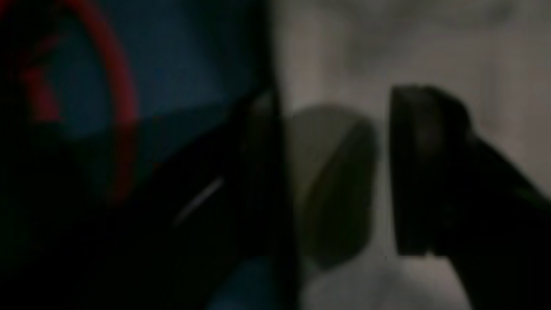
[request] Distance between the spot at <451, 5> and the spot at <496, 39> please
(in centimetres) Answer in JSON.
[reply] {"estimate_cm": 2.0}
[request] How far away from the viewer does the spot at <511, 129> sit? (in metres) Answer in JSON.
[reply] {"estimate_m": 0.127}
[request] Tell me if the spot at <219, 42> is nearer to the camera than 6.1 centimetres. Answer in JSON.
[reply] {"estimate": false}
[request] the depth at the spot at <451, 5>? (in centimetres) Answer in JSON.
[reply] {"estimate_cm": 12.3}
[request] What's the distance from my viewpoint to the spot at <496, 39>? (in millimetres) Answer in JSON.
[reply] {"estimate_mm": 124}
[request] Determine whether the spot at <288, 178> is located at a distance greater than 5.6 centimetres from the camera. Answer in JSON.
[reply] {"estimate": true}
